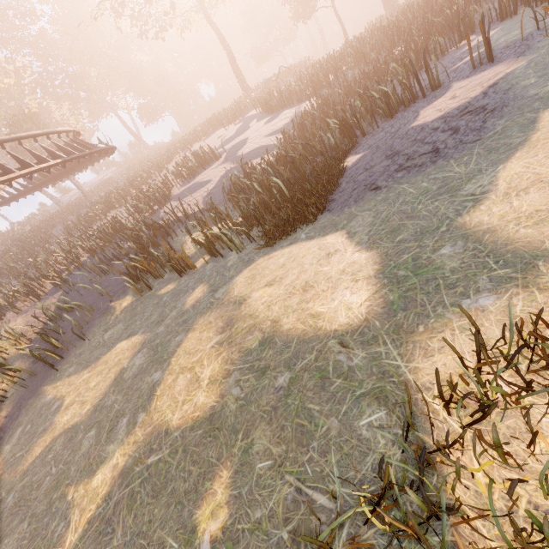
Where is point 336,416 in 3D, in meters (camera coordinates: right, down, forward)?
(0.55, 1.25, 2.43)

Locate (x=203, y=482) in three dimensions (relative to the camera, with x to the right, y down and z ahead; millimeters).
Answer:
(-697, 2048, 2703)

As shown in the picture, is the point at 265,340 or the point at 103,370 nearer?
the point at 265,340

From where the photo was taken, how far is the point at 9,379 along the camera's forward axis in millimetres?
9031

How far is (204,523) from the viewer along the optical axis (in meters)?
2.38

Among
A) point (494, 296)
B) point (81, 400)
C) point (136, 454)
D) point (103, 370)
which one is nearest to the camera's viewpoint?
point (494, 296)

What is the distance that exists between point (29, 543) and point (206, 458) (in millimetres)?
2905

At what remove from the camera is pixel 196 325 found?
18.5ft

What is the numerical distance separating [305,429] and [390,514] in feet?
2.94

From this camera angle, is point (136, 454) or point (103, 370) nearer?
point (136, 454)

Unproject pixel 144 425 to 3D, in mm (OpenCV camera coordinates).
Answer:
(-1909, 2211, 4031)

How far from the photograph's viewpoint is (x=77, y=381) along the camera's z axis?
23.9 ft

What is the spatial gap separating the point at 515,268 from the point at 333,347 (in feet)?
6.12

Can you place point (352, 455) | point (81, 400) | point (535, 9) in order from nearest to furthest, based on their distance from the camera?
point (352, 455) < point (81, 400) < point (535, 9)

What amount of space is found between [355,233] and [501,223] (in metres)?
2.03

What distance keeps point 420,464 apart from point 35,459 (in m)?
7.01

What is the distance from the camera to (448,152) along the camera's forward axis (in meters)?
5.00

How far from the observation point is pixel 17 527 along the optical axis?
3920mm

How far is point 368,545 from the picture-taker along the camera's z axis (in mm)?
1626

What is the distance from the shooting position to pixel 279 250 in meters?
6.16

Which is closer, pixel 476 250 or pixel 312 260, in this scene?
pixel 476 250

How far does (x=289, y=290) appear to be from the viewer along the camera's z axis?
455 cm

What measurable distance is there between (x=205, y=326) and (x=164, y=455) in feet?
7.76
